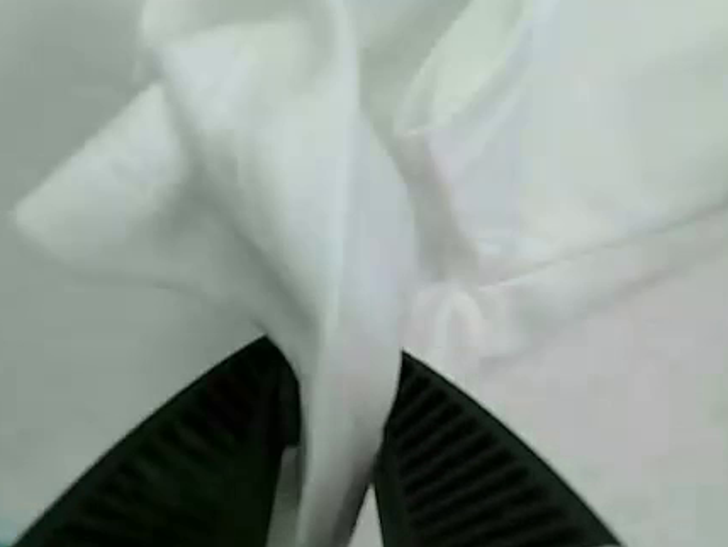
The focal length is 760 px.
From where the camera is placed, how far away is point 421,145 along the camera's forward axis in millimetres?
173

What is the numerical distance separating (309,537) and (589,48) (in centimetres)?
12.0

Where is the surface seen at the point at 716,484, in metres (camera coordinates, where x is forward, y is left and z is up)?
(0.220, -0.100, -0.059)

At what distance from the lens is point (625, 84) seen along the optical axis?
0.573ft

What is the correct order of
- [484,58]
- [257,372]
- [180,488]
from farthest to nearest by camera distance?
[484,58] > [257,372] > [180,488]

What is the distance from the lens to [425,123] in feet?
0.567

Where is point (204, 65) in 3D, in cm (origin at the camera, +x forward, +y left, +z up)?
(13.2, 2.8, 3.6)

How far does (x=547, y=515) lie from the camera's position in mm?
90

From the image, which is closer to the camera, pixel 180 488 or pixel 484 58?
pixel 180 488

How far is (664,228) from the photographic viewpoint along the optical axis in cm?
18.8

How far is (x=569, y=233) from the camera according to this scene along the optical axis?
185mm

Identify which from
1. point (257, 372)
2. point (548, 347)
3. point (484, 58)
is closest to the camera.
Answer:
point (257, 372)

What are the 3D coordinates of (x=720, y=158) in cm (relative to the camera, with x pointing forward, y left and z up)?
(18.1, -8.4, 2.7)

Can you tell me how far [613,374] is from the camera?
0.682 feet

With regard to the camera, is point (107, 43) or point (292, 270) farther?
point (107, 43)

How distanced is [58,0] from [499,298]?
0.126 meters

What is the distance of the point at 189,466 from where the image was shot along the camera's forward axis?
98 millimetres

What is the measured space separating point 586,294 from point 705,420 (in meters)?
0.054

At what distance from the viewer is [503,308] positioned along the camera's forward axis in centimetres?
19.2

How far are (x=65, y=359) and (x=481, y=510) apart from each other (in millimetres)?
156

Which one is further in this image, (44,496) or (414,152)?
(44,496)

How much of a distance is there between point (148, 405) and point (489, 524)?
150 mm

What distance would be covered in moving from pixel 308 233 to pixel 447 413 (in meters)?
0.037
